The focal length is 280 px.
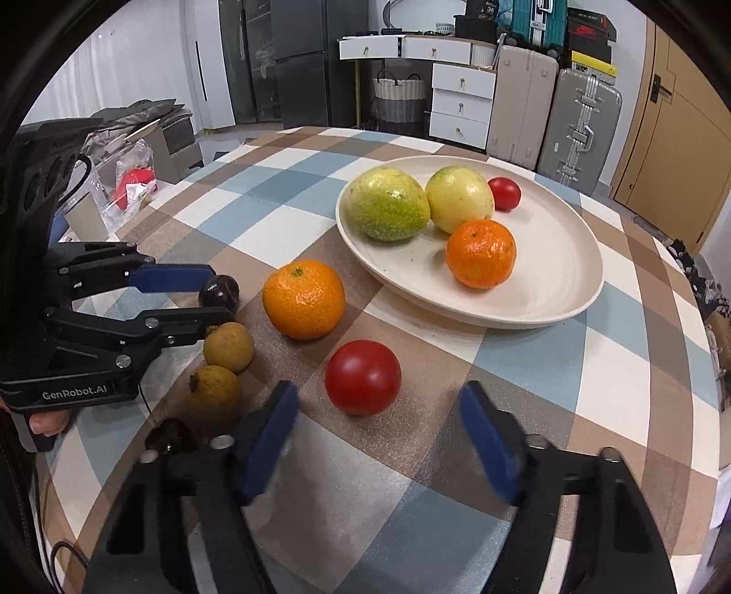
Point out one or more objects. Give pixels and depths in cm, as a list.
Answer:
- red tomato (363, 377): 10.2 cm

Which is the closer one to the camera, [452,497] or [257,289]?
[452,497]

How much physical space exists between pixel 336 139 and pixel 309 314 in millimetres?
341

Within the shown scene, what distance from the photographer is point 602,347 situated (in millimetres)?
136

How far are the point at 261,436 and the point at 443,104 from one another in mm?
1693

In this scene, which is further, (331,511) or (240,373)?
(240,373)

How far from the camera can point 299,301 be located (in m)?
0.121

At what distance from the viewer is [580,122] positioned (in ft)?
2.701

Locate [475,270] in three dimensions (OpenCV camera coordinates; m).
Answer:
(0.051, -0.024, 0.141)

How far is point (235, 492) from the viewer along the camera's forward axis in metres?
0.054

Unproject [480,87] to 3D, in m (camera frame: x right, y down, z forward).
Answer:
(0.519, -1.176, 1.002)

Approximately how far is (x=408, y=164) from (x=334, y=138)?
0.195m

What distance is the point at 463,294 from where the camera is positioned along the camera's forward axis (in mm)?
158

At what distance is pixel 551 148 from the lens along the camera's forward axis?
1.039 meters

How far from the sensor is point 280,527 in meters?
0.087

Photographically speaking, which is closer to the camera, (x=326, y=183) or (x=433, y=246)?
(x=433, y=246)

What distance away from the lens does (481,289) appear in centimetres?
16.0

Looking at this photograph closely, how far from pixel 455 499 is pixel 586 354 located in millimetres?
114
